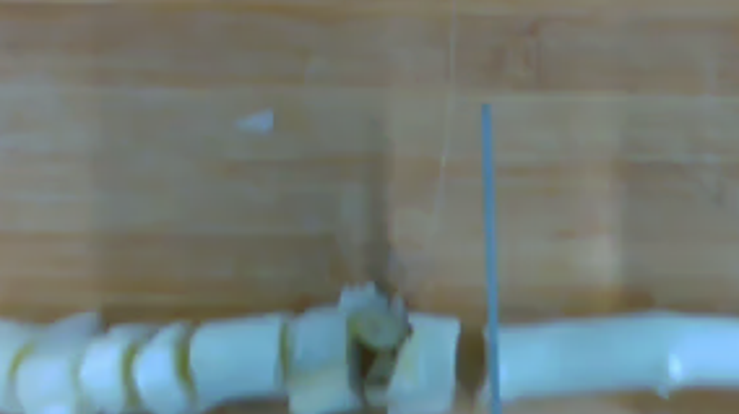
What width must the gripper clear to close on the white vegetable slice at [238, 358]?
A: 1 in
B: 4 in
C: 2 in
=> A
